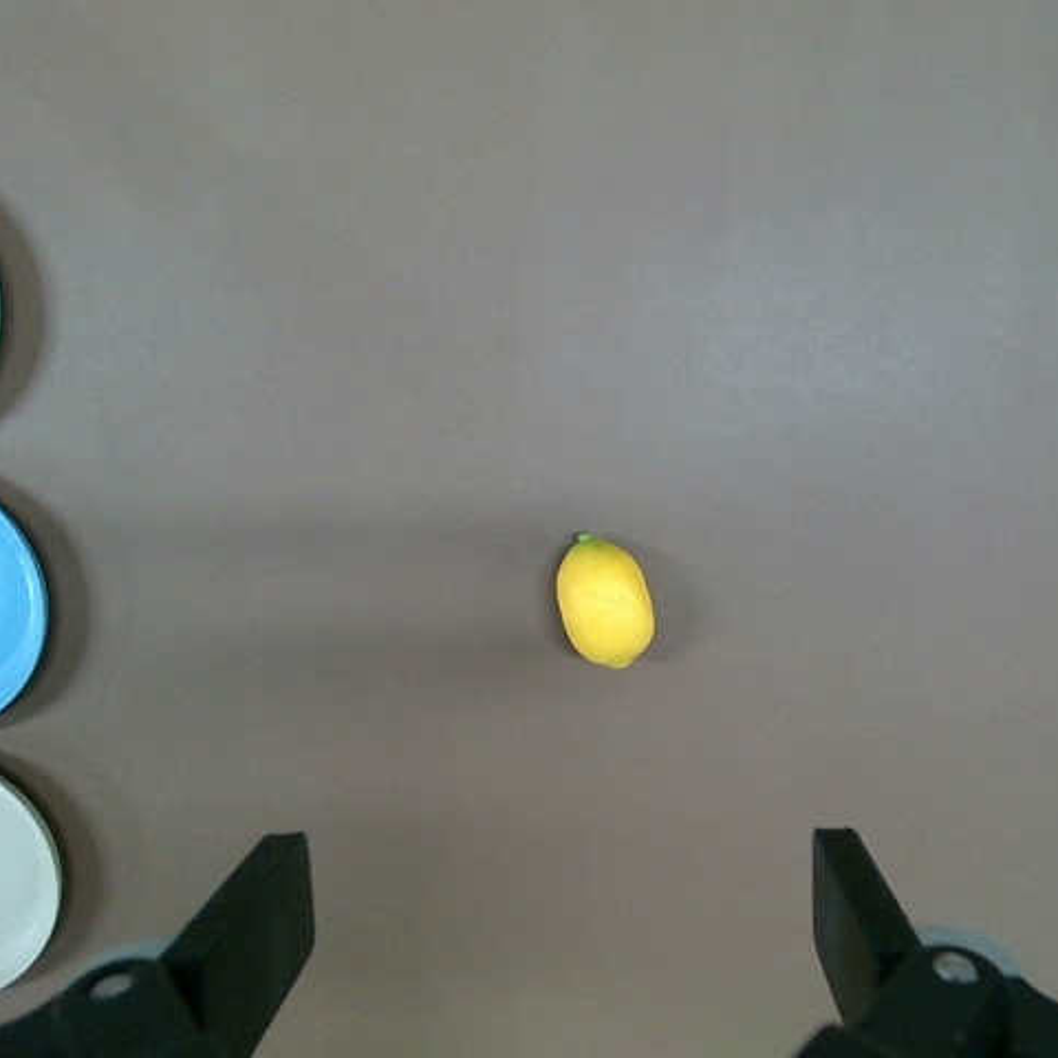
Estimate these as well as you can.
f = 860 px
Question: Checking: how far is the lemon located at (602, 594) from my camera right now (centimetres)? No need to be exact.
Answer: 55

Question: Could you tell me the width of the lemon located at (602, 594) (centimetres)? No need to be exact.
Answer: 6

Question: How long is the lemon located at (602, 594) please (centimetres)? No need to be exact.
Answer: 9

